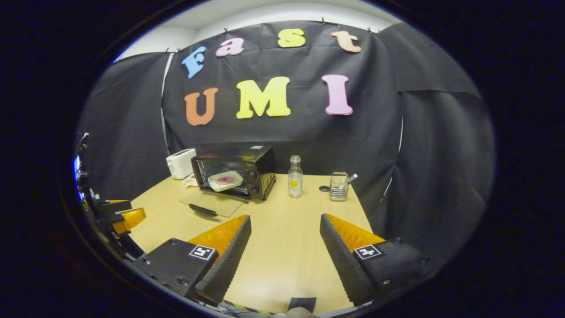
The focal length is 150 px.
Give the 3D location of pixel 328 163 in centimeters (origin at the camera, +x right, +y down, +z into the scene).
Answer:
(27.2, 0.5, 81.4)

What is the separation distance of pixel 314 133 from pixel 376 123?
15.74 inches

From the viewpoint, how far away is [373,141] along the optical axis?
0.72 m

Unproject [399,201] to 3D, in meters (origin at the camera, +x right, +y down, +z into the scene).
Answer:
(0.729, 0.270, 0.622)

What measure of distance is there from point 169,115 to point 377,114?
1571 millimetres

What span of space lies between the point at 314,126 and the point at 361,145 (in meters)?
0.31

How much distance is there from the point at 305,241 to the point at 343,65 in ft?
3.38

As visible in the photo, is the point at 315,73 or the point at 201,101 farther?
the point at 201,101

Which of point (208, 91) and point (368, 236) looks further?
point (208, 91)

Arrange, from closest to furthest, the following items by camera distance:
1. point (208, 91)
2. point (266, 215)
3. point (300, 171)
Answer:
point (266, 215) → point (300, 171) → point (208, 91)

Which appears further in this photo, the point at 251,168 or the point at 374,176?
the point at 374,176

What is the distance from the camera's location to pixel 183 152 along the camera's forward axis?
2.769ft

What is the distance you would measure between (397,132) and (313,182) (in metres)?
0.67

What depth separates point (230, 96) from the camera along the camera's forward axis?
776 mm

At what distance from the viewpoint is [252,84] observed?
2.468ft

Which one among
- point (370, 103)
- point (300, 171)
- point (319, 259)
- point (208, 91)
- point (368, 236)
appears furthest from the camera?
point (208, 91)

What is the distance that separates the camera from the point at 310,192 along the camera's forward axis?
62.4 cm

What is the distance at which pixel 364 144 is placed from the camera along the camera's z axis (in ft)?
2.41

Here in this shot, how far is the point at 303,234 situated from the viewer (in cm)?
37.7

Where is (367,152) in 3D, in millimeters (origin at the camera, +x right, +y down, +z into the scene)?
(514, -74, 745)

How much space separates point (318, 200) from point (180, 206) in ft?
2.07

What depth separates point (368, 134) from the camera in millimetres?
713

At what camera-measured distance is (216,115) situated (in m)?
0.83
